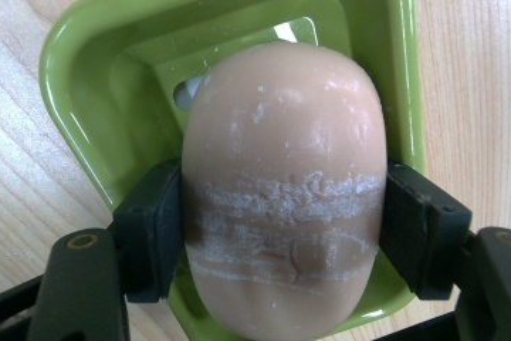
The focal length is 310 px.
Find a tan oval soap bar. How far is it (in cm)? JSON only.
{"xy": [284, 154], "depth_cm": 7.1}
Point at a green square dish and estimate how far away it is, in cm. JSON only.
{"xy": [127, 47], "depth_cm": 8.7}
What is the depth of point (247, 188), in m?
0.074
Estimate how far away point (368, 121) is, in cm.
7.5
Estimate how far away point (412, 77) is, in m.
0.089
